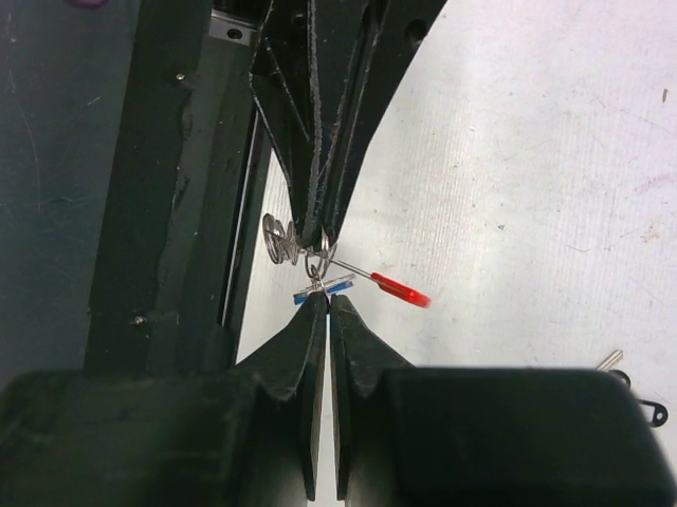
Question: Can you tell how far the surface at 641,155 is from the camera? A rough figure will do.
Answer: 37 centimeters or so.

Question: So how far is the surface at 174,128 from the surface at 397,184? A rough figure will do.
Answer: 23 centimeters or so.

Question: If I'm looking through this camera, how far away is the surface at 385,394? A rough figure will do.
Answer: Roughly 4 centimeters from the viewpoint.

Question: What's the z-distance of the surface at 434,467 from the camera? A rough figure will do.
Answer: The camera is 3 centimeters from the surface at 434,467.

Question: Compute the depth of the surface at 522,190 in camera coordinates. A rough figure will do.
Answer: It's roughly 38 centimeters from the lens.

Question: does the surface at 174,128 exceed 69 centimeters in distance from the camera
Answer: no

